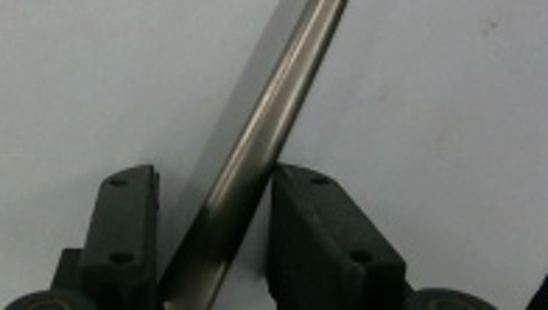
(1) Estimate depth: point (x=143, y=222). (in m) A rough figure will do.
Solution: Its depth is about 0.08 m.
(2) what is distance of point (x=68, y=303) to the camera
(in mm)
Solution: 65 mm, roughly.
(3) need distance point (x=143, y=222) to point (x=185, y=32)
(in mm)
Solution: Straight line: 40 mm.
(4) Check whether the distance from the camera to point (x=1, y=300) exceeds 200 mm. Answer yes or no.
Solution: no
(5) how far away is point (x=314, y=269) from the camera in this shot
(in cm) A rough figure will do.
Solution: It's about 8 cm away.
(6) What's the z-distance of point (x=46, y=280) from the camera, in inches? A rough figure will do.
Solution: Looks like 4 in.
